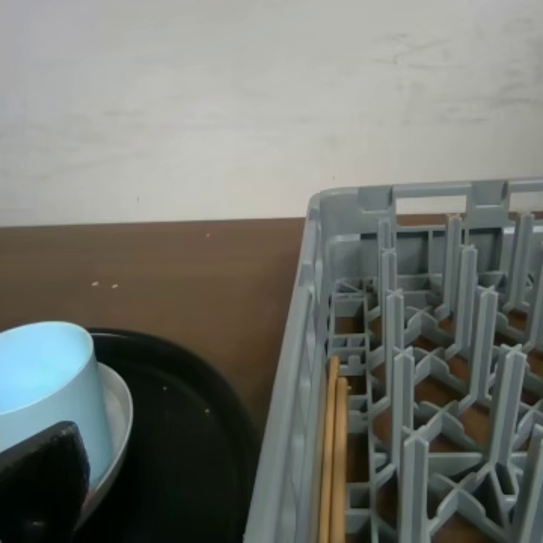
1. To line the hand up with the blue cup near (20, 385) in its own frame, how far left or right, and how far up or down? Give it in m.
0.174 m to the left; 0.108 m down
